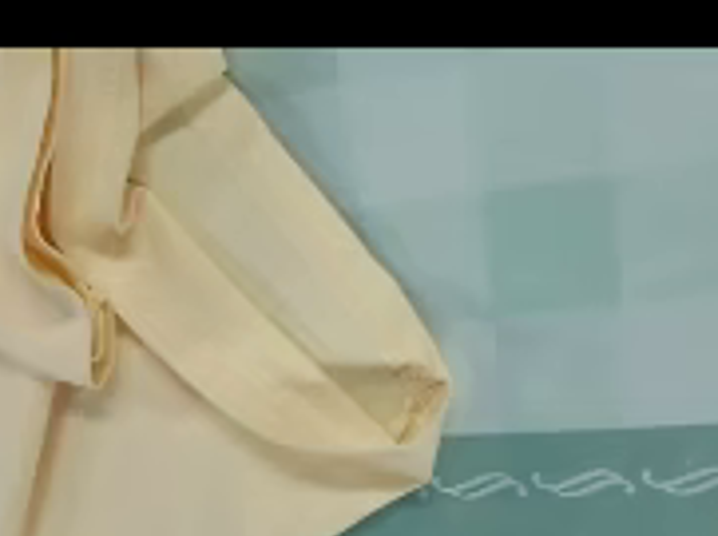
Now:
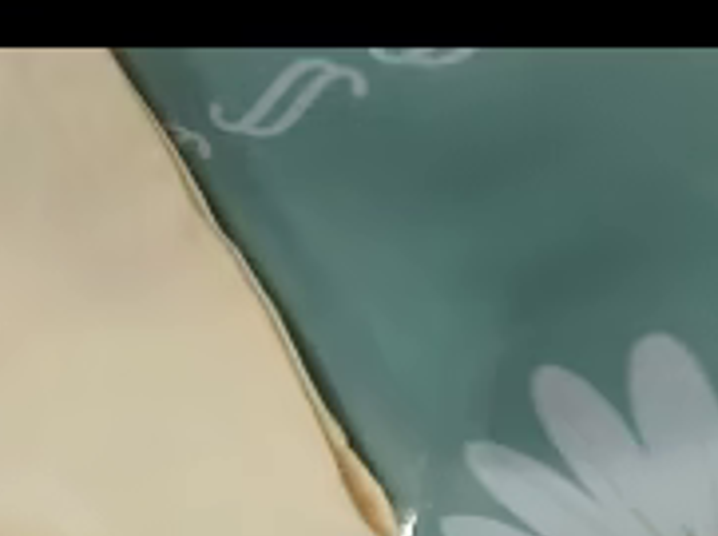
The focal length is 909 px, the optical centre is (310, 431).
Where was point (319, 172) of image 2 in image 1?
[384, 514]
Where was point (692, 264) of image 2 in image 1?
out of view
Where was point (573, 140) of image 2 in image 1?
[505, 531]
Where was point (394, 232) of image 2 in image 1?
out of view
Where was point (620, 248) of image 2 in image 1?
out of view
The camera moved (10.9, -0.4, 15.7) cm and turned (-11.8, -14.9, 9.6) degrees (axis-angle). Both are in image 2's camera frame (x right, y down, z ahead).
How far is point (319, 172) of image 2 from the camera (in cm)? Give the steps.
Same point in image 1: (384, 514)
Lens distortion: small
Corrected for the turn = (384, 514) rotated by (11.8, 14.9, -9.6) degrees = (631, 290)
Parallax in x = 631 − 319 = 312 px
Pixels from centre = 631 − 310 = 321 px
Depth = (focal length × move right − pixels from centre × move ahead) ÷ parallax = (909 × 10.9 − 321 × 15.7) ÷ 312 = (9908.1 − 5039.7) ÷ 312 = 4868.4 ÷ 312 = 15.6 cm
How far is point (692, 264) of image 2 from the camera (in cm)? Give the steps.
Same point in image 1: out of view, so can't triangulate
Depth by eye ≈ 13.3 cm
